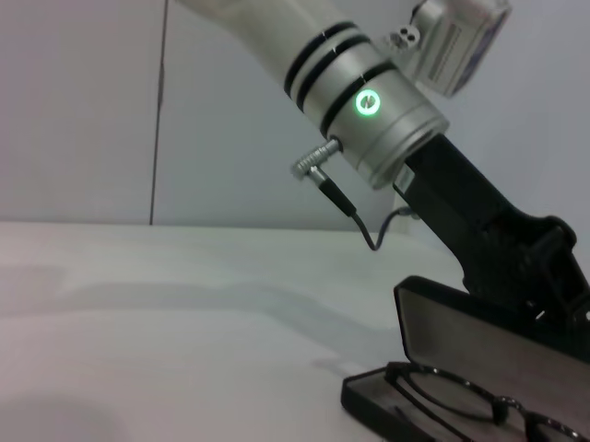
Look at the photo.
Estimate the camera's range to the surface at x=5, y=394.
Options: 30.6 centimeters | 54.7 centimeters
30.6 centimeters
Where along the depth axis is the surface at x=100, y=215, counting from the camera?
Options: 32.9 centimeters | 68.1 centimeters
68.1 centimeters
Hey, which is nearer the camera, the surface at x=406, y=377 or the surface at x=423, y=226?
Options: the surface at x=406, y=377 | the surface at x=423, y=226
the surface at x=406, y=377
What's nearer the camera in this picture, the case at x=479, y=345 or the surface at x=5, y=238?
Options: the case at x=479, y=345 | the surface at x=5, y=238
the case at x=479, y=345
What is the depth value of the surface at x=387, y=306?
Options: 25.9 centimeters | 53.0 centimeters
53.0 centimeters
Let me know the depth of the surface at x=286, y=347.
Options: 64.7 centimeters | 41.2 centimeters | 26.2 centimeters | 101.6 centimeters
41.2 centimeters
